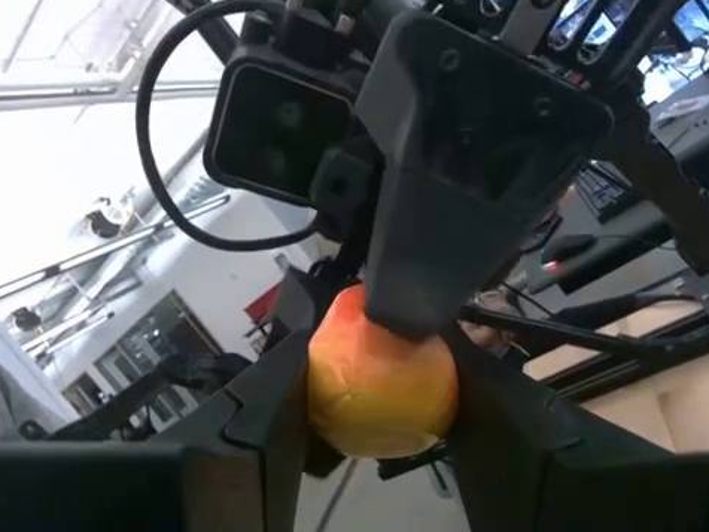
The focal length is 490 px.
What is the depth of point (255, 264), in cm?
614.0
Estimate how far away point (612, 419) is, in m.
0.629
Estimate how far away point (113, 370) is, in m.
6.078
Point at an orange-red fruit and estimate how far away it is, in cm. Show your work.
Position in the image: (379, 374)
Edges: (310, 341), (446, 433)
Size in pixels = sqrt((446 - 310)**2 + (433 - 341)**2) = 164 px
Physical size ~ 2.9 cm
Distance from the camera = focal length * physical size / size in pixels = 490 * 2.9 / 164 = 8.7 cm
